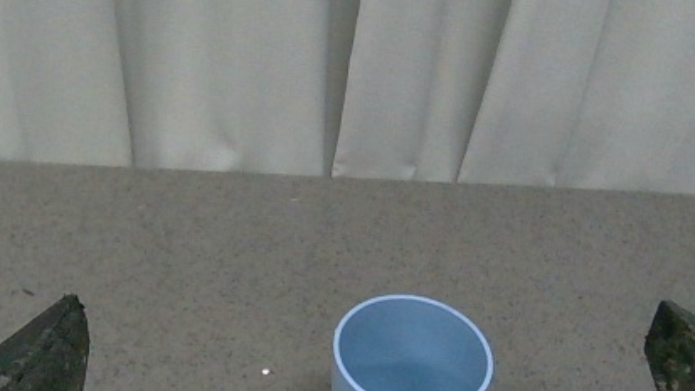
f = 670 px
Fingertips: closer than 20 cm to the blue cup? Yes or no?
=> No.
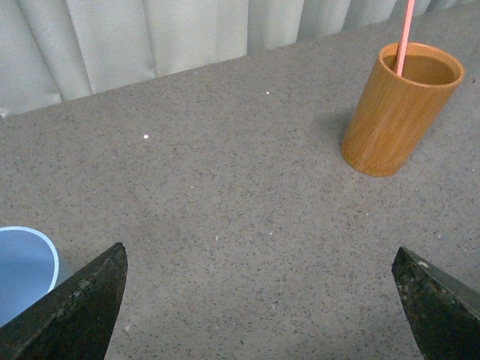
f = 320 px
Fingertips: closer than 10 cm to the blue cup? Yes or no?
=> No.
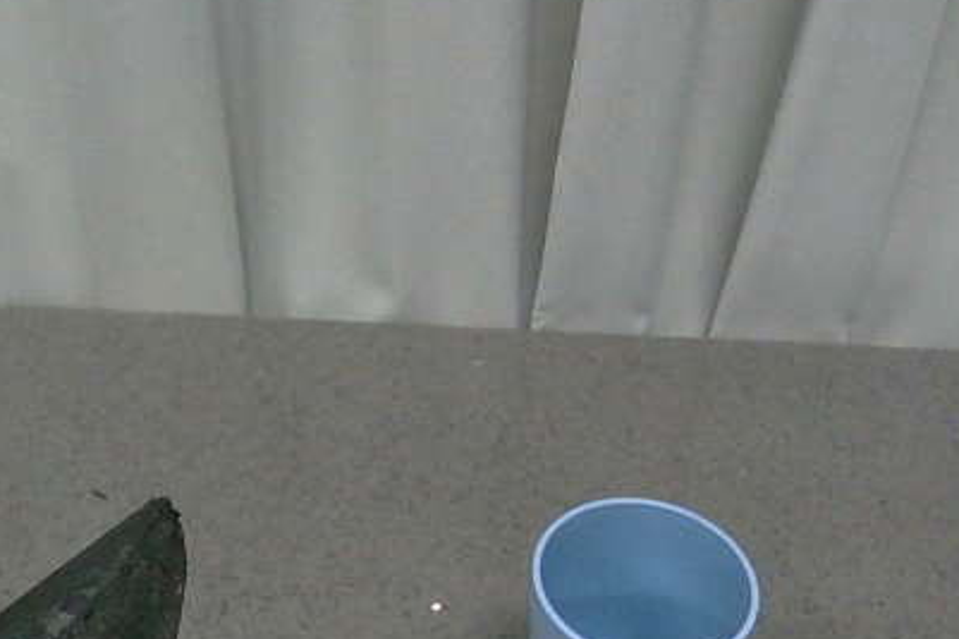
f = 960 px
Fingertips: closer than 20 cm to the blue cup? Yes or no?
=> No.
